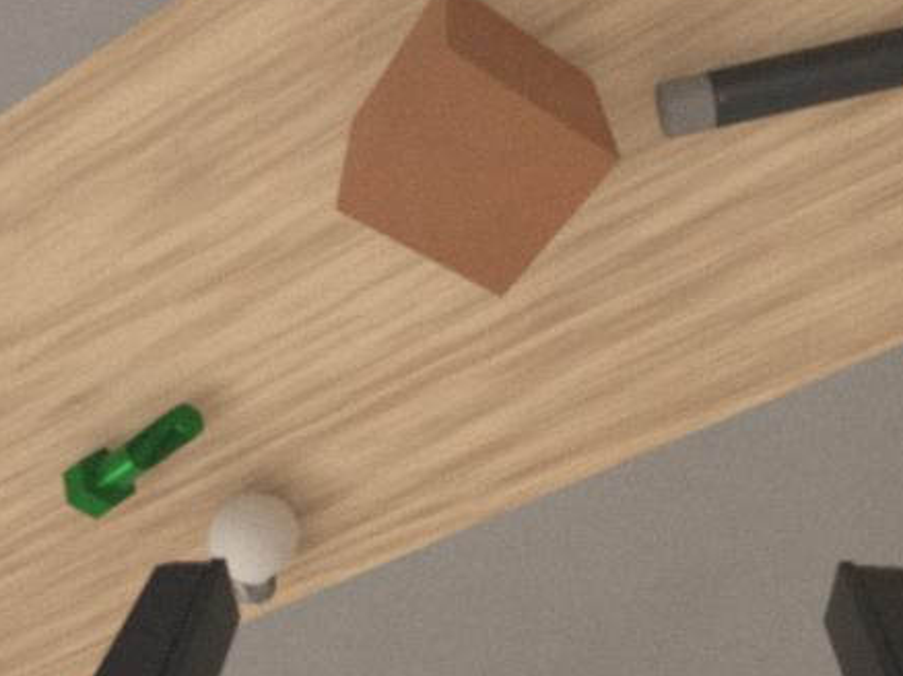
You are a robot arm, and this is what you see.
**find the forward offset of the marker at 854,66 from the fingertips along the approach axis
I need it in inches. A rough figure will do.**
The marker at 854,66: 5 in.

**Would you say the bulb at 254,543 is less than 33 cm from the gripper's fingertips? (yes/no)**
Yes

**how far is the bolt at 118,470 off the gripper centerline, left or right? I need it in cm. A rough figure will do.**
About 13 cm left, I think.

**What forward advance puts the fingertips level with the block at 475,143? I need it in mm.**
I'd say 90 mm.

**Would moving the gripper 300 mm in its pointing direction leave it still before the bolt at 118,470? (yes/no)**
No

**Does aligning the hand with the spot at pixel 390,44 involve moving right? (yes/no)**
No

